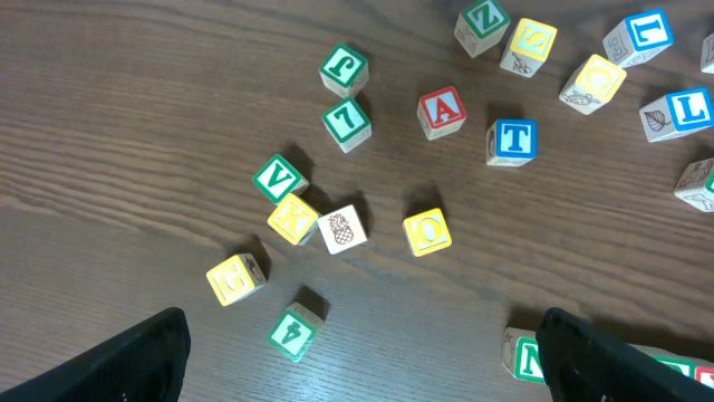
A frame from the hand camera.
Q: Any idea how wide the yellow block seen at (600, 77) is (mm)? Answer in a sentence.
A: My estimate is 30 mm.
